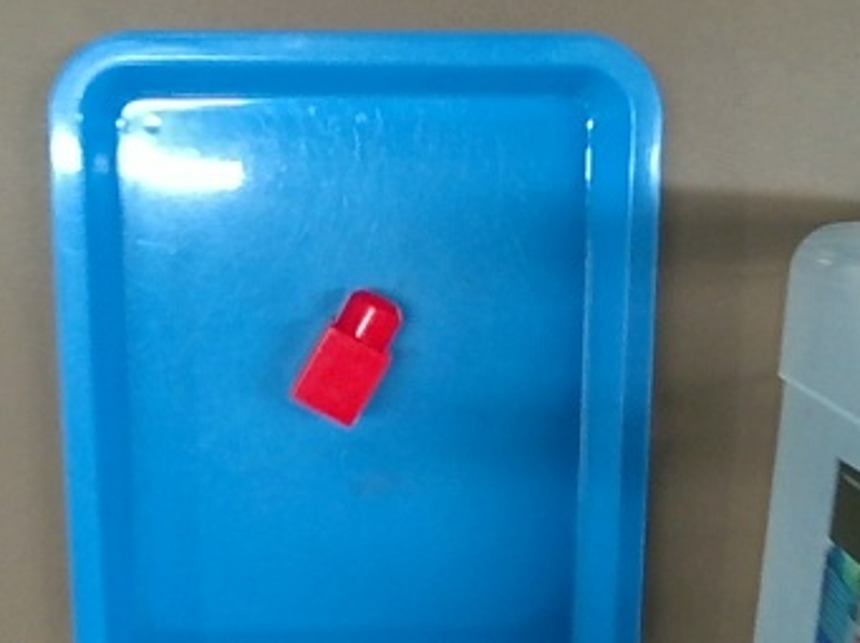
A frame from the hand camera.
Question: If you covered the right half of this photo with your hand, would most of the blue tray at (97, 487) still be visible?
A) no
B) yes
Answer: B) yes

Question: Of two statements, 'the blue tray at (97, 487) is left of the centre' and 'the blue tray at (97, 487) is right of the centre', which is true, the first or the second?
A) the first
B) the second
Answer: A) the first

